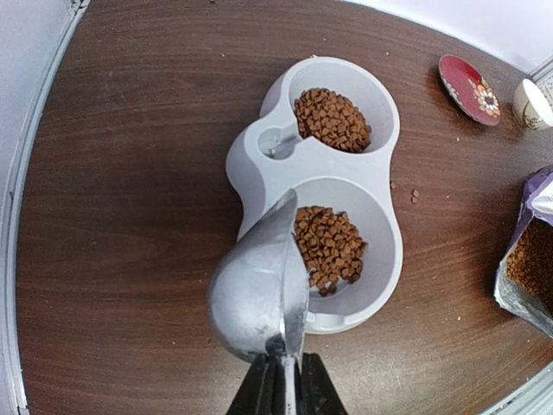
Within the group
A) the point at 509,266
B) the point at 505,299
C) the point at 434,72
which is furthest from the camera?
the point at 434,72

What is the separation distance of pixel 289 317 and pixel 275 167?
170mm

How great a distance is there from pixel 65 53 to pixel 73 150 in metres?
0.175

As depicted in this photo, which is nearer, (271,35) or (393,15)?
(271,35)

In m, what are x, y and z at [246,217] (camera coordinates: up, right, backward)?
(-0.001, -0.035, -0.269)

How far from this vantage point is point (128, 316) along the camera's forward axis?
0.234 metres

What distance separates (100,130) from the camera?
272 millimetres

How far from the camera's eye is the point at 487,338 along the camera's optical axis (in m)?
0.314

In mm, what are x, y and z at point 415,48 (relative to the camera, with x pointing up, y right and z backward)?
(305, 238, -434)

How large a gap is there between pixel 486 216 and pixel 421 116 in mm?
180

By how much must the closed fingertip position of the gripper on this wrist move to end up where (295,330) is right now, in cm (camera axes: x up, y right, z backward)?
(1.2, 0.3, -0.6)

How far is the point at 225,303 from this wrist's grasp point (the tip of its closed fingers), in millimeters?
32

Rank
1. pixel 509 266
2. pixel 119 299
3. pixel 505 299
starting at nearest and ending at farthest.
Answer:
pixel 119 299 → pixel 505 299 → pixel 509 266

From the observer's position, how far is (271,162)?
0.817 feet

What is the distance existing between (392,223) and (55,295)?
0.339 meters

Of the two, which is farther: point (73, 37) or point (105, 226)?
point (73, 37)

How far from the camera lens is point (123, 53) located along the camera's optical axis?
0.994 feet

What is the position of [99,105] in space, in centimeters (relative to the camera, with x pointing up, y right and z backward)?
(13.0, -21.7, -27.8)

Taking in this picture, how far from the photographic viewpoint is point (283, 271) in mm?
104

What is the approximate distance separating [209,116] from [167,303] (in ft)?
0.664

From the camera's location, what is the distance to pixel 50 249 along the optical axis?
0.229m

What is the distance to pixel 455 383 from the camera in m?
0.286

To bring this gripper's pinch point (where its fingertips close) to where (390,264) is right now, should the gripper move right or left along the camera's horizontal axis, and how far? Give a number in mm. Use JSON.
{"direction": "right", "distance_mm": 98}

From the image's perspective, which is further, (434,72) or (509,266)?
(434,72)

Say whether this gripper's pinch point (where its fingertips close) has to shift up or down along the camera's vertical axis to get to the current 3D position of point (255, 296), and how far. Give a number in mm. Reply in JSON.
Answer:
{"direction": "up", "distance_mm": 25}

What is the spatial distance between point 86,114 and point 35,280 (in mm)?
194

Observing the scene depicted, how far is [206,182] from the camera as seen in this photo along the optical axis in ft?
0.934
